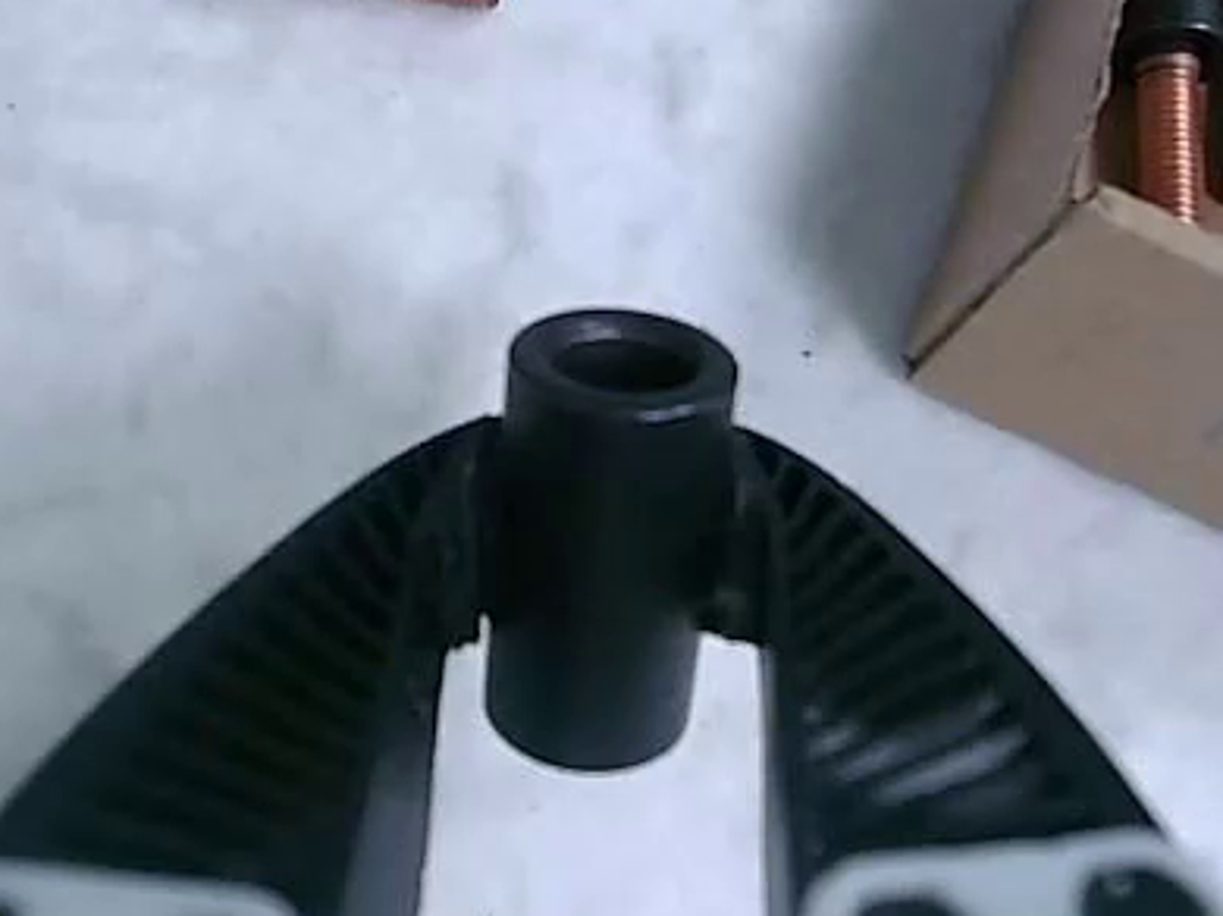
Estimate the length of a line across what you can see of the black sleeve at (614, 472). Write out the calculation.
True span ≈ 4.1 cm
Opposite edges: (610, 311), (622, 769)
Span in pixels = sqrt((622 - 610)^2 + (769 - 311)^2) = 458 px
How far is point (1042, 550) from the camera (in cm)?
18.2
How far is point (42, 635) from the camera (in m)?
0.156
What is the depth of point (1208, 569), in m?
0.185
